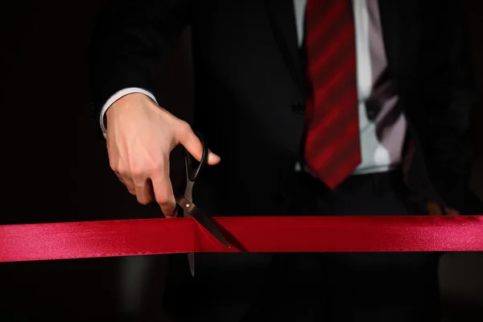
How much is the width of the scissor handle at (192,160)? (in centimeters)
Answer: 2.8 centimeters
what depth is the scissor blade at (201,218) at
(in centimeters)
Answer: 88.3 centimeters
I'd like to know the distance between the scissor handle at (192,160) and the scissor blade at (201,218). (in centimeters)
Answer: 9.0 centimeters
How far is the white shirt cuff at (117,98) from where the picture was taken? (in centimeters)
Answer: 95.2 centimeters
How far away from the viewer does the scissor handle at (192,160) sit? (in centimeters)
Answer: 93.9 centimeters
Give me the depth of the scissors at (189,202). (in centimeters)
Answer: 91.3 centimeters
